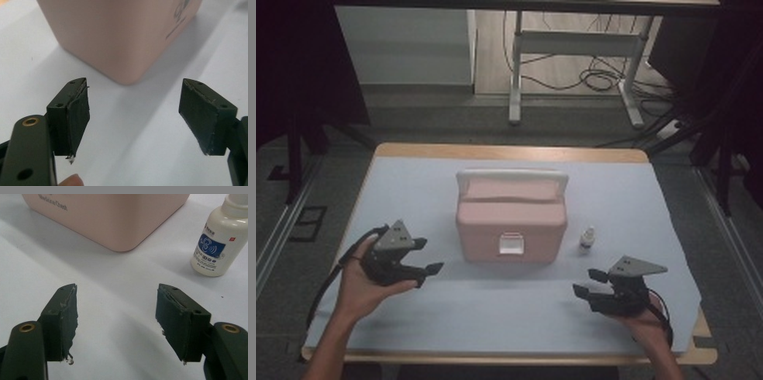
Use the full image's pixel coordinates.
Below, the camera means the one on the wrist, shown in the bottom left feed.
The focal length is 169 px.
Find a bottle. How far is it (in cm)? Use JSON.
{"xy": [222, 240], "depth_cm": 12.0}
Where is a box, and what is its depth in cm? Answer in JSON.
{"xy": [109, 217], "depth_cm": 14.7}
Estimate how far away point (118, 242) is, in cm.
16.7
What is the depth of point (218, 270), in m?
0.14
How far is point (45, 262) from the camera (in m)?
0.19
